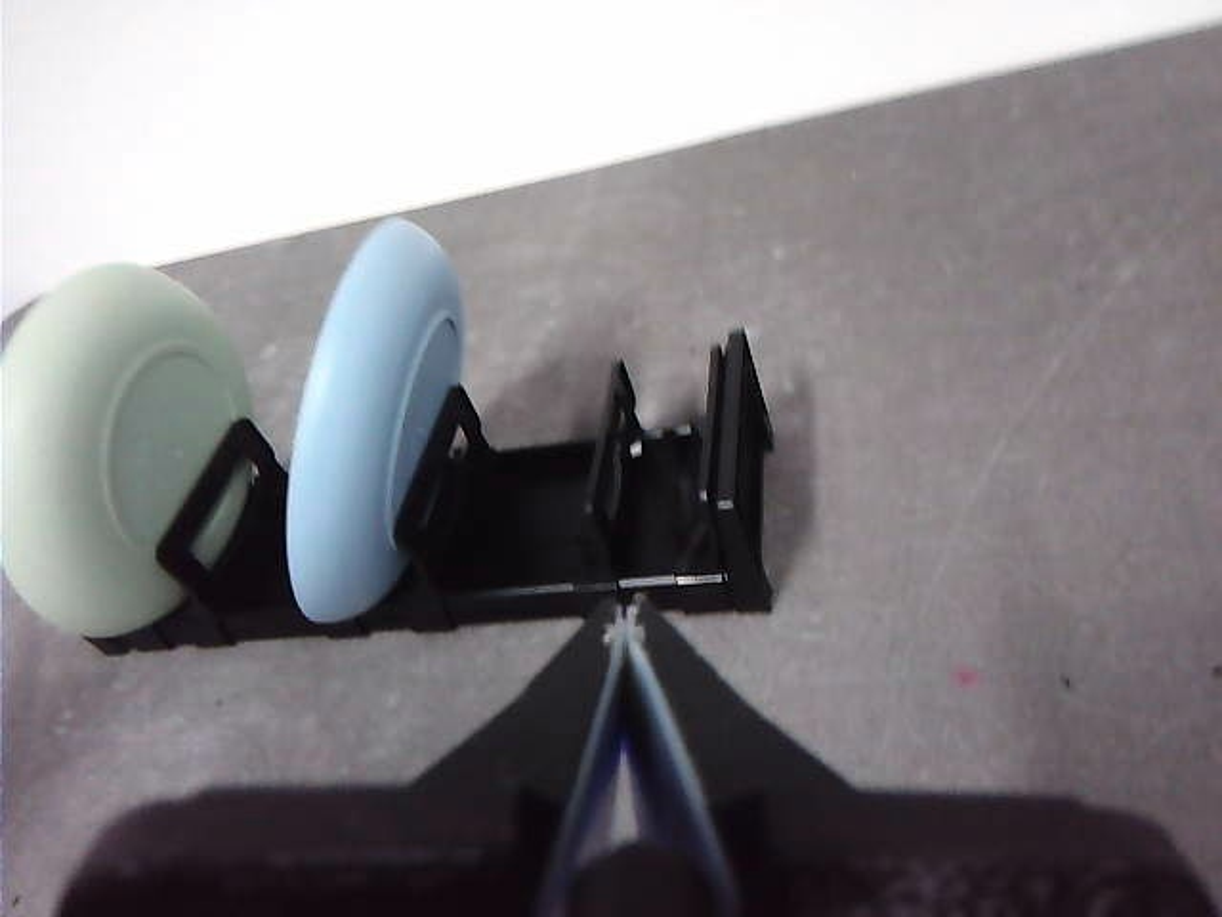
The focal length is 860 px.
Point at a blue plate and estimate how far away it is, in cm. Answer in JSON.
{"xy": [377, 421], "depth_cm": 34.9}
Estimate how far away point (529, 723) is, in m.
0.090
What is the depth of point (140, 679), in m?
0.493
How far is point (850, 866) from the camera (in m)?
0.053
